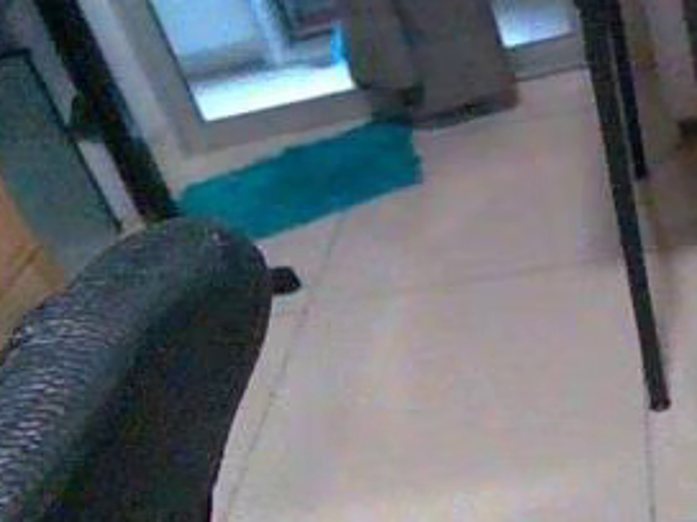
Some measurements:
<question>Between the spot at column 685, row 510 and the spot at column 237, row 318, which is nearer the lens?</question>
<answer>the spot at column 237, row 318</answer>
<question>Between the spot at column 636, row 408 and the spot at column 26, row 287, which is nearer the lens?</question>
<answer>the spot at column 636, row 408</answer>
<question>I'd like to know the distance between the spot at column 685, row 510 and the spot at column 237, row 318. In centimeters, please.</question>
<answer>111 cm</answer>
